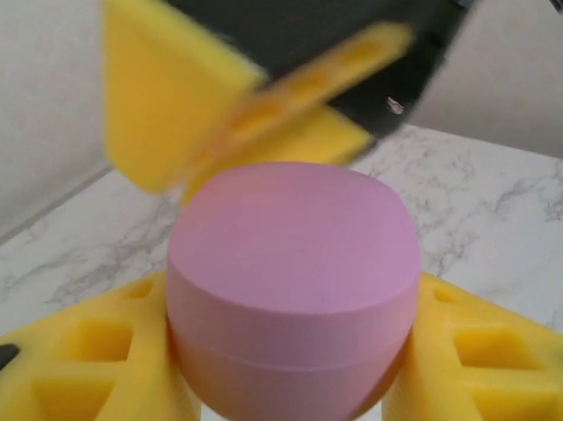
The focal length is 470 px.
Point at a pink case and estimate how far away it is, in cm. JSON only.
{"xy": [298, 359], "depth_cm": 6.0}
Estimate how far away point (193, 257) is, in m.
0.067
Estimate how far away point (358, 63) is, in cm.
8.8
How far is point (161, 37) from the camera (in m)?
0.076
